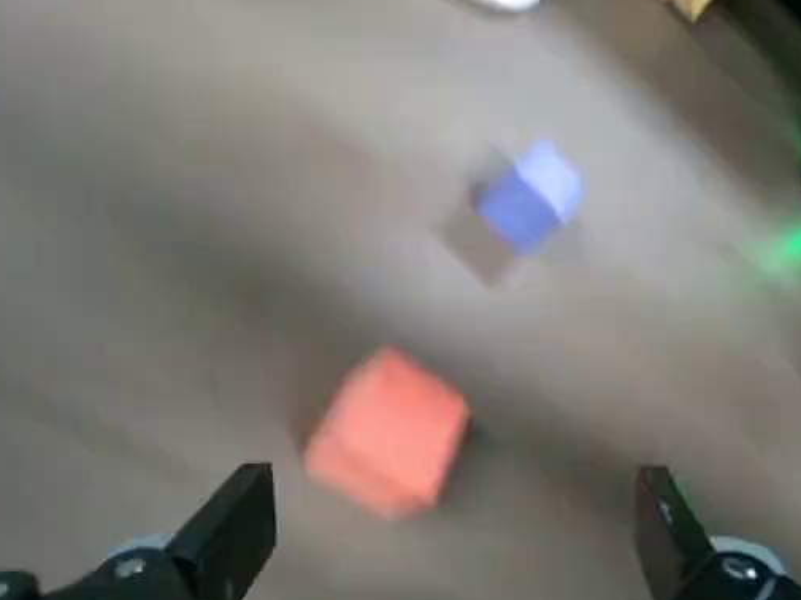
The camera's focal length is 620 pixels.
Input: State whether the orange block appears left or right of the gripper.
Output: left
